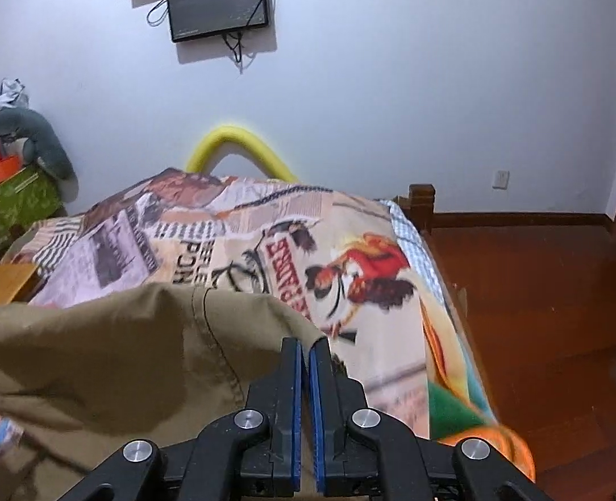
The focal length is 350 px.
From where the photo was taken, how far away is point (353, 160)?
151.7 centimetres

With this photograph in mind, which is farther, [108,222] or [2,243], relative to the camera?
[2,243]

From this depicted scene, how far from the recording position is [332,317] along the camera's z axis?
463 millimetres

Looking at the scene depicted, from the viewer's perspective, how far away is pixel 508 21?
1109mm

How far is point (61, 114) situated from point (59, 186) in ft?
1.337

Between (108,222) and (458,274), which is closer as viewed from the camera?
(108,222)

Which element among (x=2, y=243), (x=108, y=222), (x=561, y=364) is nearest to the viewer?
(x=108, y=222)

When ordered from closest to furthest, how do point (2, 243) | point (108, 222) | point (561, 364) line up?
point (108, 222) → point (561, 364) → point (2, 243)

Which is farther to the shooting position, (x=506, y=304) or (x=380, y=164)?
(x=380, y=164)

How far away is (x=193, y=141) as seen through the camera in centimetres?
147.0

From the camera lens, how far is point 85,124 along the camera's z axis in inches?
54.74

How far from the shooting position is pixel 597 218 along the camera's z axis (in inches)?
62.99

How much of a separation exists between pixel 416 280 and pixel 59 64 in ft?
5.936

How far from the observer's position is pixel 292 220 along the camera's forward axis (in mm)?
610

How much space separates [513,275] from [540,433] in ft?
2.451

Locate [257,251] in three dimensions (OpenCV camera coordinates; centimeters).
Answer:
(-8.4, 0.1, 58.4)

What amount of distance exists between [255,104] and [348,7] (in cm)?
56.9

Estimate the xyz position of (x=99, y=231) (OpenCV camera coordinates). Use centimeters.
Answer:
(-47.5, -4.7, 70.3)

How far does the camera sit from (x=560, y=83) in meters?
1.229

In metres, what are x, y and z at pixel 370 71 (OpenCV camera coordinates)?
(0.261, -0.738, 1.299)

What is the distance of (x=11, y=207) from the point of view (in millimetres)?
1180

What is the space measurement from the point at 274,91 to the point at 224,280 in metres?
1.068

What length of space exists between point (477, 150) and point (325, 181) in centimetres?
73.6
